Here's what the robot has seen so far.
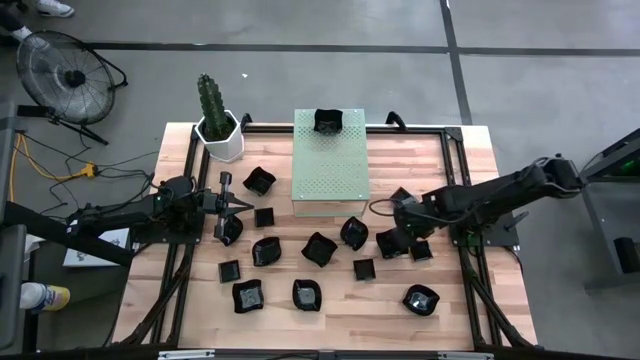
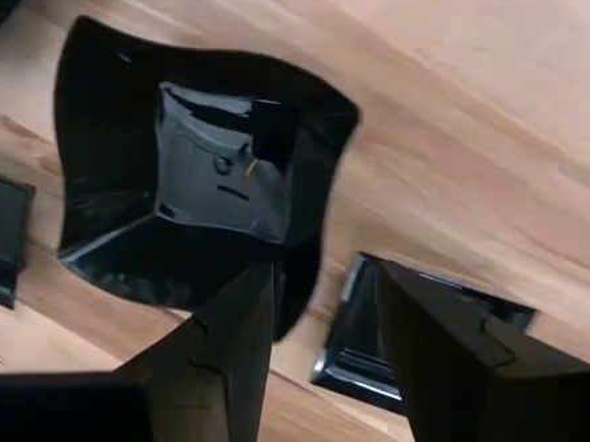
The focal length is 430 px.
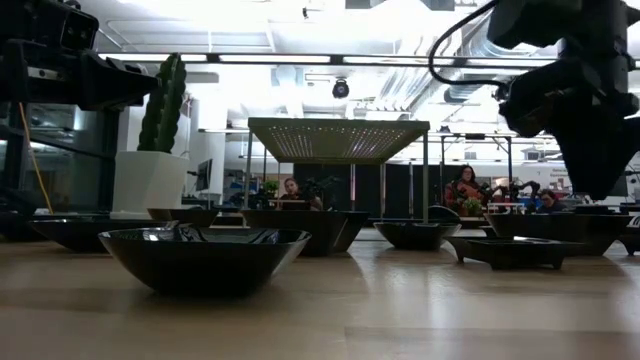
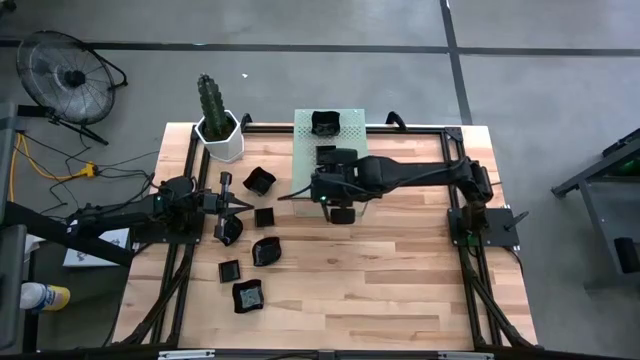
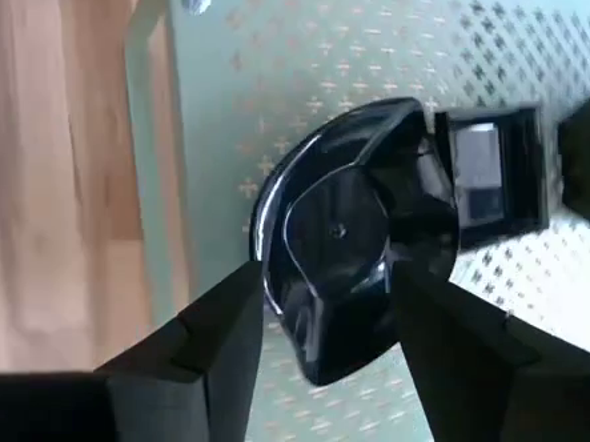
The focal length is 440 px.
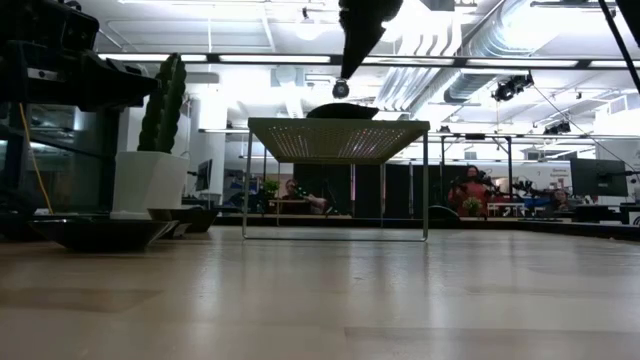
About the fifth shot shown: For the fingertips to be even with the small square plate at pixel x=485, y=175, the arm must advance 0.088 metres.
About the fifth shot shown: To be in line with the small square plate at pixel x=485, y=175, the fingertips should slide 0.077 metres to the right.
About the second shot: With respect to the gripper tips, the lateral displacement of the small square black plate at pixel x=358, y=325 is 0.017 metres to the right.
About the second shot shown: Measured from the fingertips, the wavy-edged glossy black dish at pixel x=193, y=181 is 0.072 metres away.
